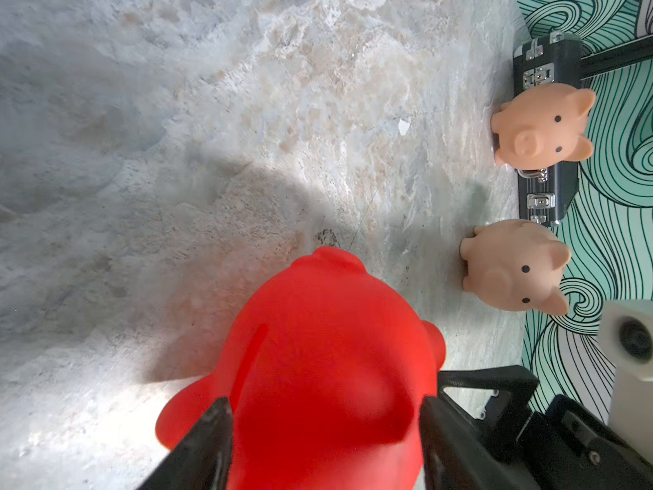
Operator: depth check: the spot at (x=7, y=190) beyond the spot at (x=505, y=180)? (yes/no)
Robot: No.
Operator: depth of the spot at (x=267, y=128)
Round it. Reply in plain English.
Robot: The depth is 0.17 m.
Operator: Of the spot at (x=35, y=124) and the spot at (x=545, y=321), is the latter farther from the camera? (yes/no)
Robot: Yes.
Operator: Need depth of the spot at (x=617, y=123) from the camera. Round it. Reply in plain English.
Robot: Its depth is about 0.61 m.
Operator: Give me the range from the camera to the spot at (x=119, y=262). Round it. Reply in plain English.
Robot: 0.12 m from the camera.
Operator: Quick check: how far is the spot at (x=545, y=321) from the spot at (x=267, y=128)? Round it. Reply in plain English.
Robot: It's about 0.80 m.
